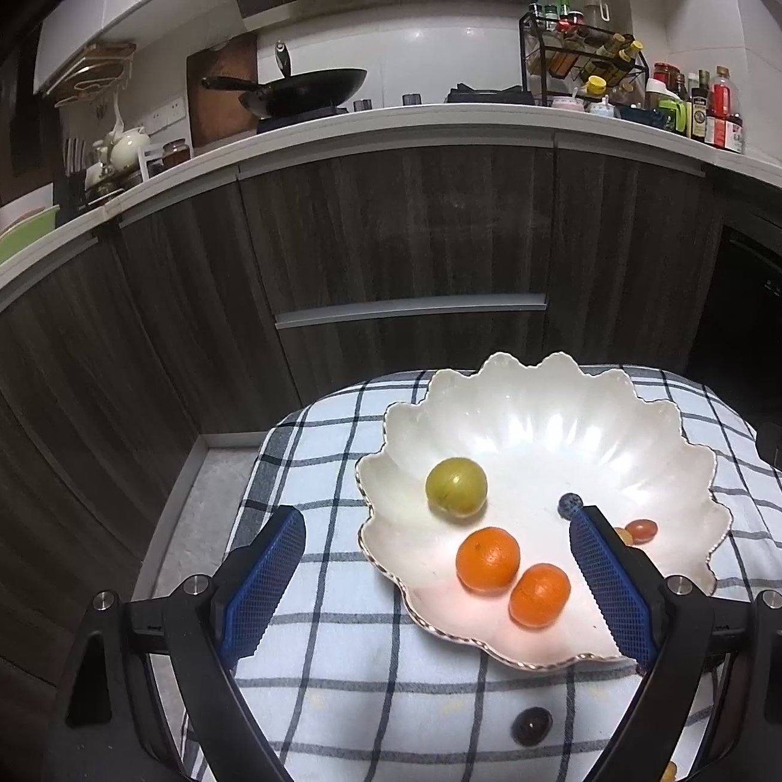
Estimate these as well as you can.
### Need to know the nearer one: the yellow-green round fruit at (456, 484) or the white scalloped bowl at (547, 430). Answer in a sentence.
Of the yellow-green round fruit at (456, 484) and the white scalloped bowl at (547, 430), nearest the camera position is the yellow-green round fruit.

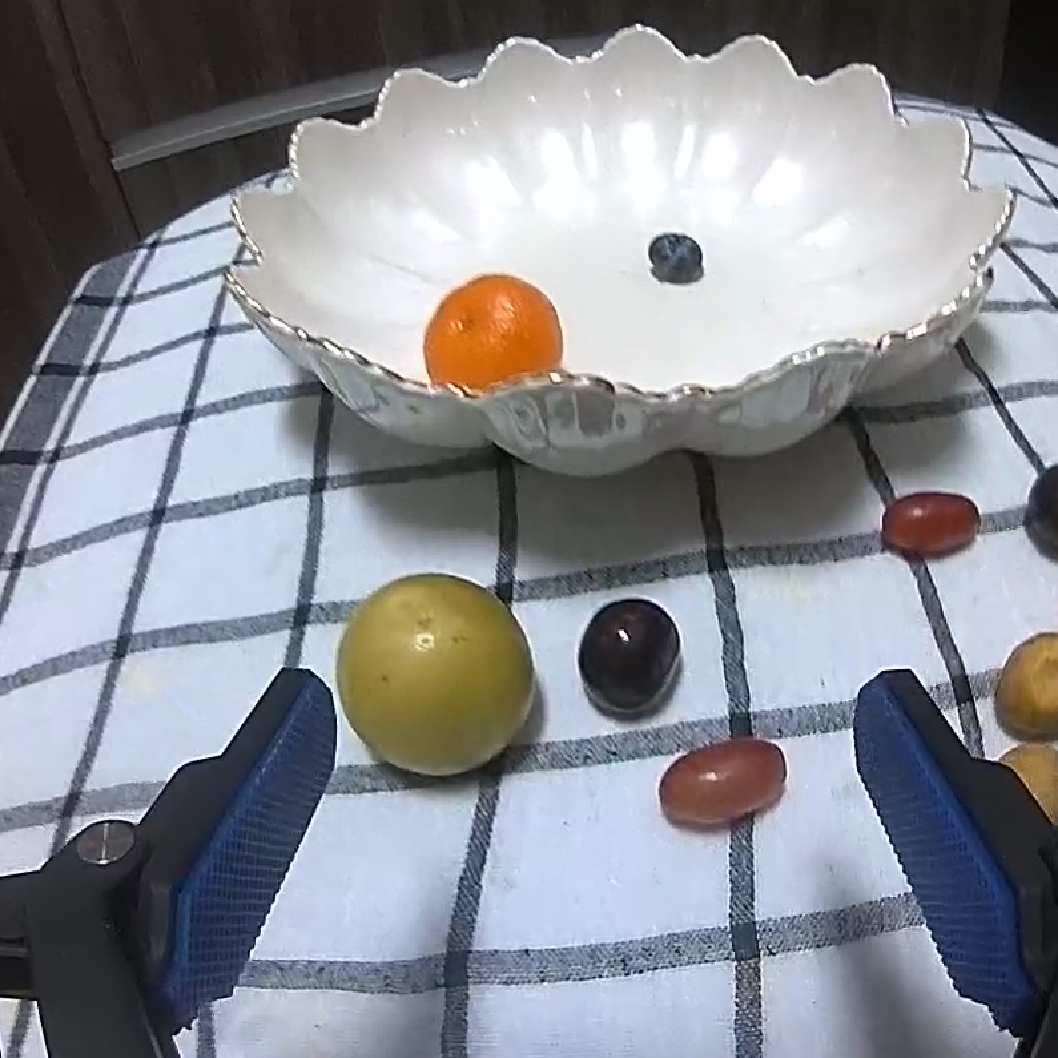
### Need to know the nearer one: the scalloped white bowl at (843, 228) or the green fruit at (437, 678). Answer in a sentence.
Of the scalloped white bowl at (843, 228) and the green fruit at (437, 678), nearest the camera position is the green fruit.

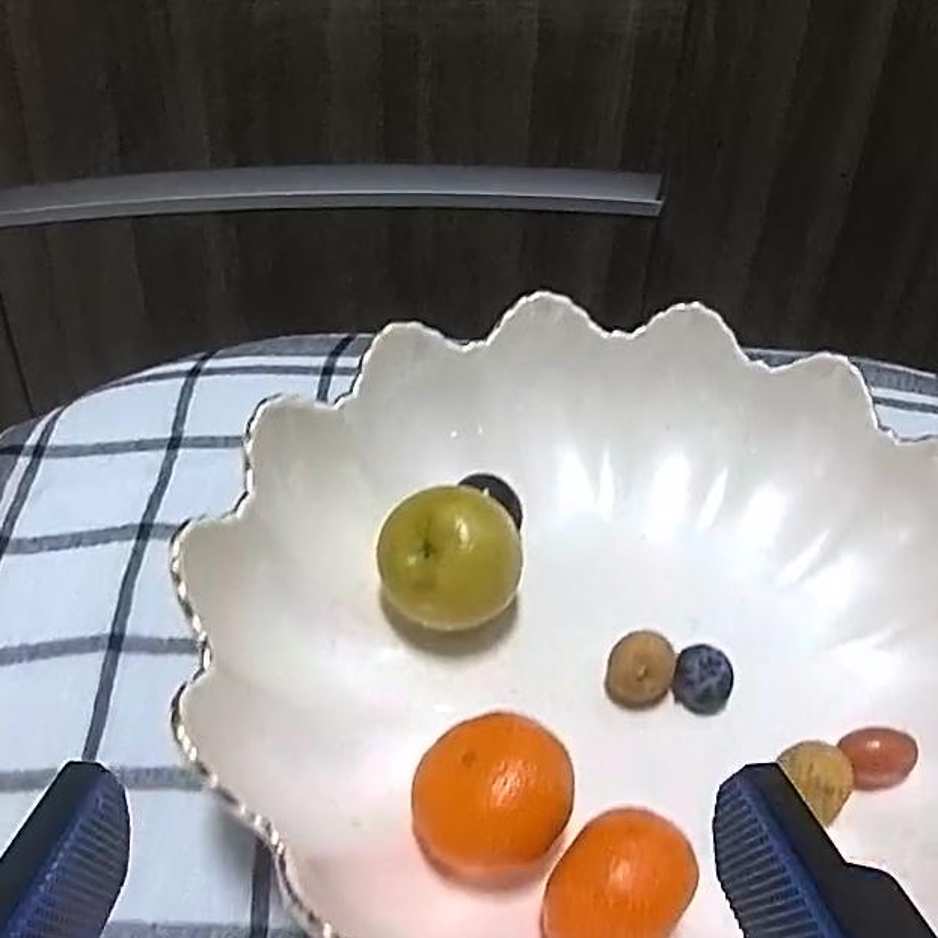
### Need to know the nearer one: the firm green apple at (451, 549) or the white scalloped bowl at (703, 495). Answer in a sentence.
Of the firm green apple at (451, 549) and the white scalloped bowl at (703, 495), nearest the camera position is the firm green apple.

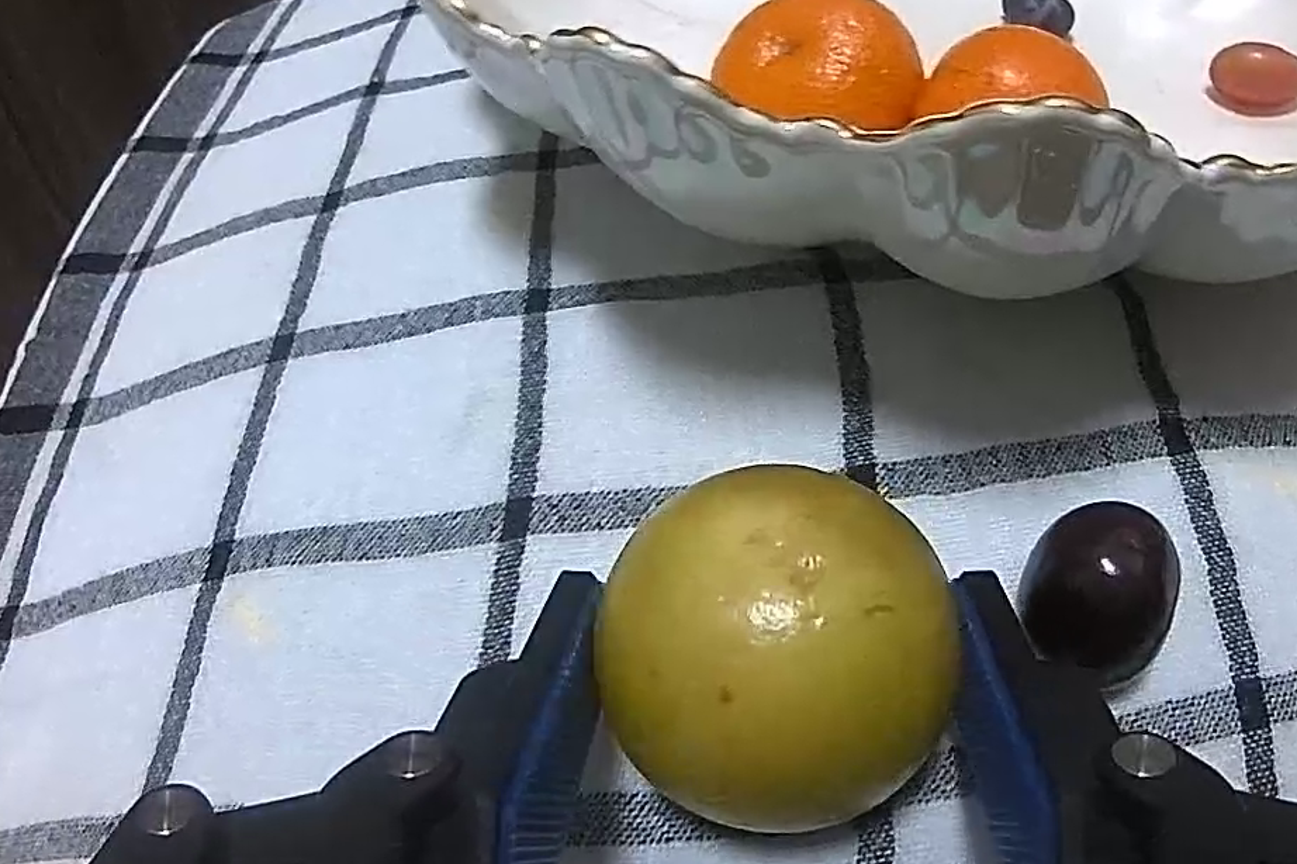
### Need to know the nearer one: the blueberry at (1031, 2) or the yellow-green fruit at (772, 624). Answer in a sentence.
Of the blueberry at (1031, 2) and the yellow-green fruit at (772, 624), nearest the camera position is the yellow-green fruit.

